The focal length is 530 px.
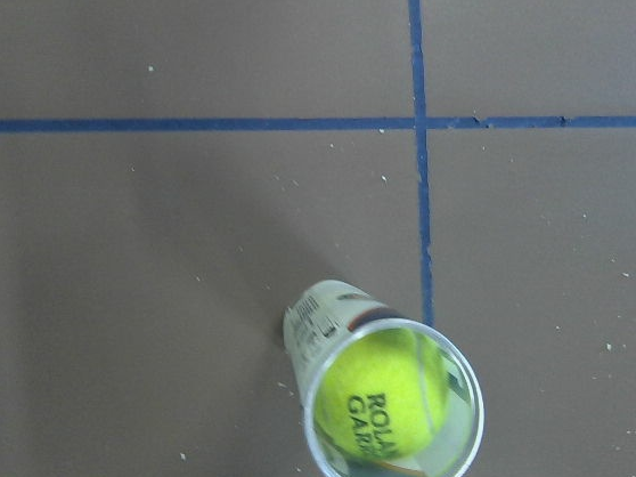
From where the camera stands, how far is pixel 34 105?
397 millimetres

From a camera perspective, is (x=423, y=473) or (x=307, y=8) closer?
(x=423, y=473)

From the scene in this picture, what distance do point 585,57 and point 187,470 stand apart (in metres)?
0.470

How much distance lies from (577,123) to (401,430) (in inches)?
12.73

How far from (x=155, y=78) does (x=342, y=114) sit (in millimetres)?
147

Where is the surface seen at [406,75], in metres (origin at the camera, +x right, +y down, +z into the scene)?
(0.072, -0.132, 0.426)

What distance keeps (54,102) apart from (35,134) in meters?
0.028

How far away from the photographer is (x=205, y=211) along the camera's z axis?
41.2cm

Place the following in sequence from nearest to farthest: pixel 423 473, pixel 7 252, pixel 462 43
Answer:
1. pixel 423 473
2. pixel 7 252
3. pixel 462 43

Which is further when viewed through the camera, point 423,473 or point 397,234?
point 397,234

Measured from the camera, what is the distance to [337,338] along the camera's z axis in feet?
0.804

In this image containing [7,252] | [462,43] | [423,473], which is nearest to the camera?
[423,473]

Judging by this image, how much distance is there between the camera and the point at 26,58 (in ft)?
1.296

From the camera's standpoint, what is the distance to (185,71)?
1.336 feet

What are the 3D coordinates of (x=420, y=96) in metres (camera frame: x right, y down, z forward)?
(0.083, -0.116, 0.428)

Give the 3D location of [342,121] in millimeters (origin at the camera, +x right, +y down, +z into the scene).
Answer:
(20, -94, 422)

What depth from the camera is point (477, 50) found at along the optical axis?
0.432 metres

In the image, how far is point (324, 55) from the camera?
418 millimetres

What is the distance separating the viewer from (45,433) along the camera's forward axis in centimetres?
40.4

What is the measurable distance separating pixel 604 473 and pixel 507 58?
0.364 m

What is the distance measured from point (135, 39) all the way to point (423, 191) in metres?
0.254

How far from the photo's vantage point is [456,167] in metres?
0.433

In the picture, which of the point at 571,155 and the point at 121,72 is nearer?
the point at 121,72
